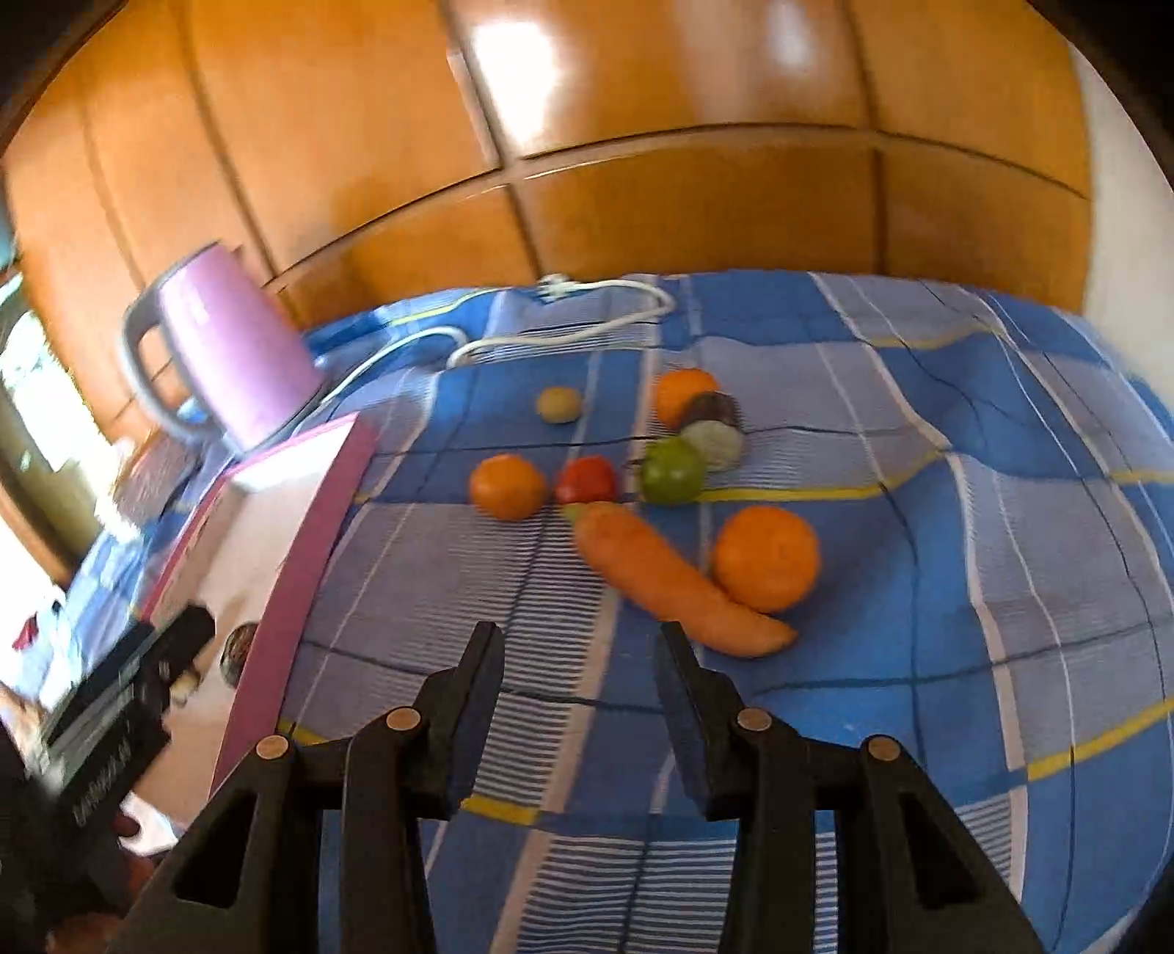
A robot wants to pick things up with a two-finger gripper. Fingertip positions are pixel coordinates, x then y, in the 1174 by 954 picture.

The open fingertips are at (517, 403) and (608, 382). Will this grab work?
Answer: No

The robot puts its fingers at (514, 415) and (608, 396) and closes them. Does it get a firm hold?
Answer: Yes

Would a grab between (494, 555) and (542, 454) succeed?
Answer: Yes

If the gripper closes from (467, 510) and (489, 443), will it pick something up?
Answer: No

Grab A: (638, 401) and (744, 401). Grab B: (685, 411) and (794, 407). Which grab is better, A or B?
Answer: A

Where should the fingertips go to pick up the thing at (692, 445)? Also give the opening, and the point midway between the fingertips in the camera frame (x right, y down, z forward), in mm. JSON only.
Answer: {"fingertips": [[632, 440], [779, 437]], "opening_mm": 82, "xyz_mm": [69, -40, 234]}

